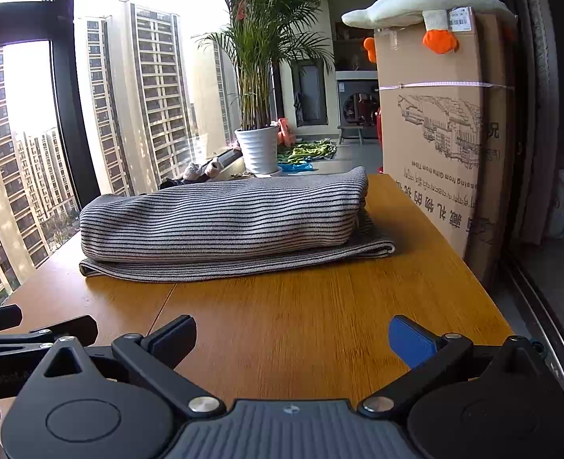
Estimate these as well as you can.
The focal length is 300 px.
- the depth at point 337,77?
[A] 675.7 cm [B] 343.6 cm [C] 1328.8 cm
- [B]
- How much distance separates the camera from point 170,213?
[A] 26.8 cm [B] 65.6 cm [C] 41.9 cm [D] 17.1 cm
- [A]
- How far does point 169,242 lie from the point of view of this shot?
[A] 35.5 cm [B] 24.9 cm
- [B]
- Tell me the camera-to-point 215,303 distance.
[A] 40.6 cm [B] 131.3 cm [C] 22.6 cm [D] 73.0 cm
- [C]
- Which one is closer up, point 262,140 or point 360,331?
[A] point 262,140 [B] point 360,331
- [B]
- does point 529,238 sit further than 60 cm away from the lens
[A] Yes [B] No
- [A]
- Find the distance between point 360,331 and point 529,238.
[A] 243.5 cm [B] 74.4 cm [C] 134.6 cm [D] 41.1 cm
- [C]
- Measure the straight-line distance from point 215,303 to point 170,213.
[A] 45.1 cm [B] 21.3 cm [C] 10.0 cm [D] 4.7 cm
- [C]
